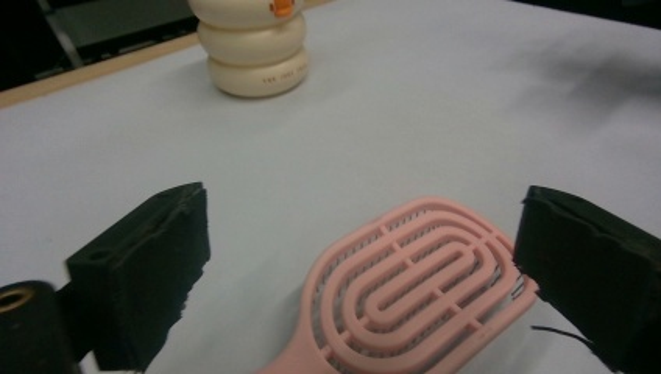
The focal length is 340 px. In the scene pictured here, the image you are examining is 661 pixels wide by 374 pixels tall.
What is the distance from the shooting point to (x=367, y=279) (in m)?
0.153

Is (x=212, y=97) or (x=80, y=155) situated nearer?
(x=80, y=155)

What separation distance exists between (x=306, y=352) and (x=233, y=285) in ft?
0.230

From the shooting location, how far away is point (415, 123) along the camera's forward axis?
29.7 centimetres

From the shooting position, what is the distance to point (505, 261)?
15.9cm

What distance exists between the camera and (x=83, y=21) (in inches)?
54.51

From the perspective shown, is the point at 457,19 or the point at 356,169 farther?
the point at 457,19

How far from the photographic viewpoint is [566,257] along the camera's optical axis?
0.246ft

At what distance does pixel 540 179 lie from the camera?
0.243 m

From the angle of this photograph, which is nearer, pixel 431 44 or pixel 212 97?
pixel 212 97

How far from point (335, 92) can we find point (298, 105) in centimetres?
4.2

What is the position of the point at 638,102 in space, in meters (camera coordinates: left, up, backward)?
(-0.287, 0.080, -0.314)

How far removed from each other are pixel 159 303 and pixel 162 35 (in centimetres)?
190.5

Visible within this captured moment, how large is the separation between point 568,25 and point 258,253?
505mm

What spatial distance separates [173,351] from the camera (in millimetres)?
165

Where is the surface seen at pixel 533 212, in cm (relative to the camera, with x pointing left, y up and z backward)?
(-5.0, -0.6, -8.2)

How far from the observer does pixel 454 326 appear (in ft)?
0.454

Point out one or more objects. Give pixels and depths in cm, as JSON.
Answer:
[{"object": "cream holder", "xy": [253, 47], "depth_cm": 29.4}]
